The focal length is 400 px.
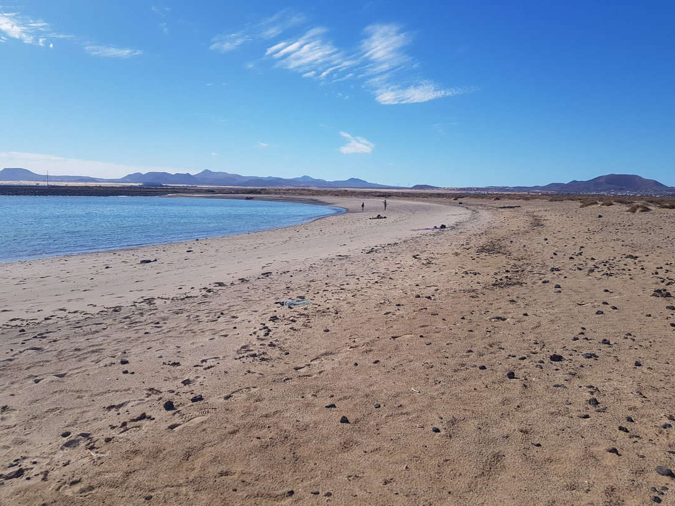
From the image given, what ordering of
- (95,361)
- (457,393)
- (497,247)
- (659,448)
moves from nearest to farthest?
(659,448)
(457,393)
(95,361)
(497,247)

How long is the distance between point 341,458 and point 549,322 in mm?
4728

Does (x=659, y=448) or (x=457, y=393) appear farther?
(x=457, y=393)

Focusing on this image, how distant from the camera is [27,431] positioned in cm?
408

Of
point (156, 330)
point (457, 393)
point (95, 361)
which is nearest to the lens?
point (457, 393)

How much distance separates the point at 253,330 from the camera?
6.84 metres

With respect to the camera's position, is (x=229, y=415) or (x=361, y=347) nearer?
(x=229, y=415)

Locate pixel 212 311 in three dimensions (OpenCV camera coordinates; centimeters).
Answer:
(-255, 120, 810)

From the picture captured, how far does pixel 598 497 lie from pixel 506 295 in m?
5.74

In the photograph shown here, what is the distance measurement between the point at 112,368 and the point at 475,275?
8.33 meters

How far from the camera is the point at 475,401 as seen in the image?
14.3 ft

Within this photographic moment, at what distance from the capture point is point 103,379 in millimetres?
5185

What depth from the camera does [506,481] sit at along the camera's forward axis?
317cm

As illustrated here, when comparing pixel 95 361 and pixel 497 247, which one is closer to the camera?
pixel 95 361

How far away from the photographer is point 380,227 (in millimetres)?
26283

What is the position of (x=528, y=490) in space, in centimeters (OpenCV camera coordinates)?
(148, 184, 306)

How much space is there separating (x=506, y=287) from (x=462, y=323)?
2867 millimetres

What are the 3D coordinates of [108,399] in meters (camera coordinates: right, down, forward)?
(-2.70, 1.73, 4.68)

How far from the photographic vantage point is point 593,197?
56.7 metres

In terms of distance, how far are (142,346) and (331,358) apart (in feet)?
10.2

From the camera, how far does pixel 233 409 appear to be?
4.37m

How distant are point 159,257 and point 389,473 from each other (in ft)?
48.0

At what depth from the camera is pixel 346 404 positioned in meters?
4.41
